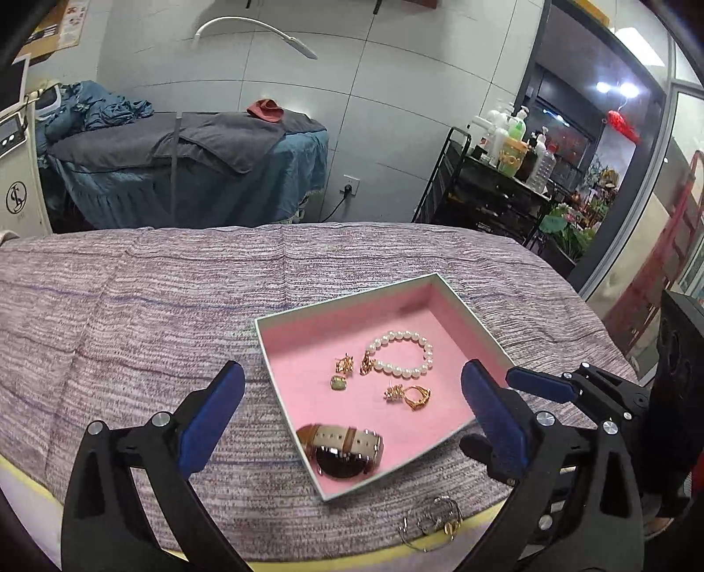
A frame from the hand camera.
range to the spot at x=539, y=408 (cm): 22.3
the spot at x=473, y=428 camera distance (cm): 20.9
distance camera to the spot at x=257, y=346 (cm): 24.3
